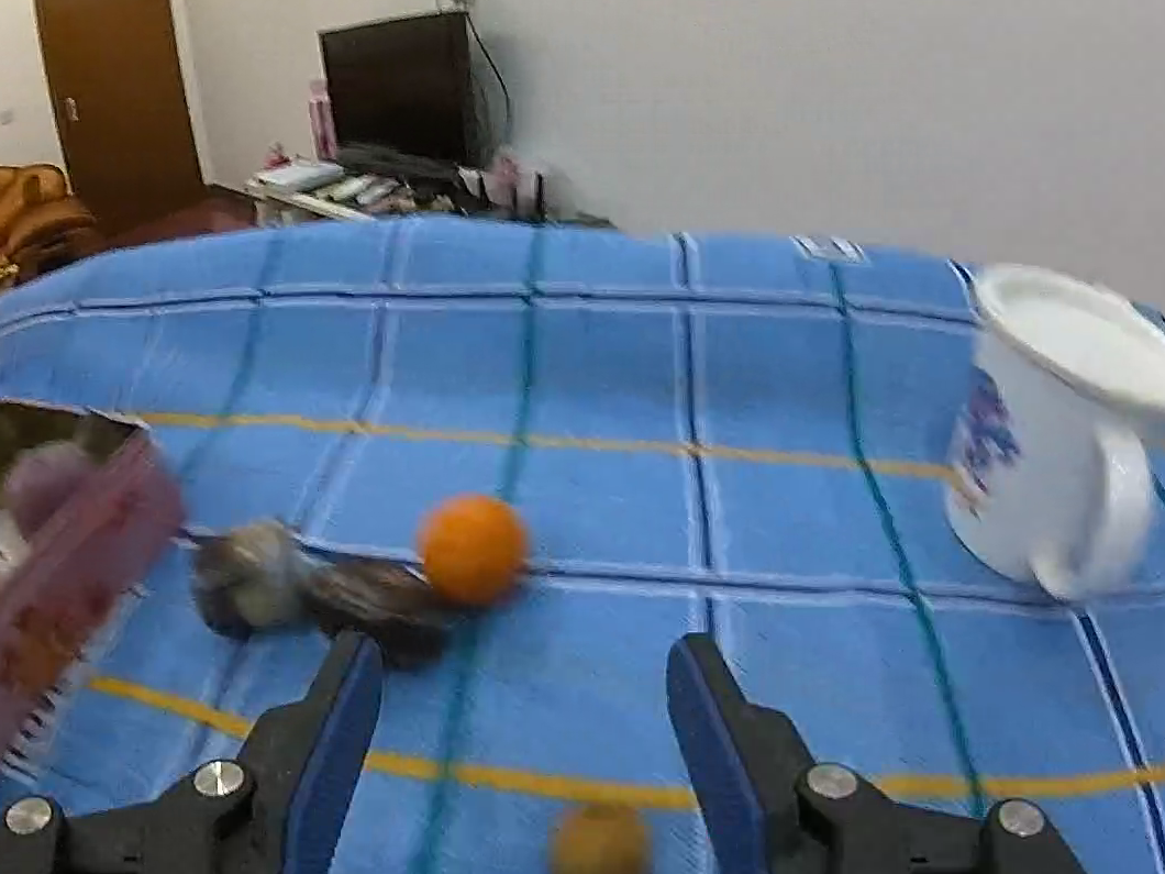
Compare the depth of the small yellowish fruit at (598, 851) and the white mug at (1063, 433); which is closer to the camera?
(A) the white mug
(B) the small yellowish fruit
(B) the small yellowish fruit
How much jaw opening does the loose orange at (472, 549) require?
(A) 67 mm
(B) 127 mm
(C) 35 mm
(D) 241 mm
(C) 35 mm
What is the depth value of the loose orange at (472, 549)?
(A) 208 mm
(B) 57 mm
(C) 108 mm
(A) 208 mm
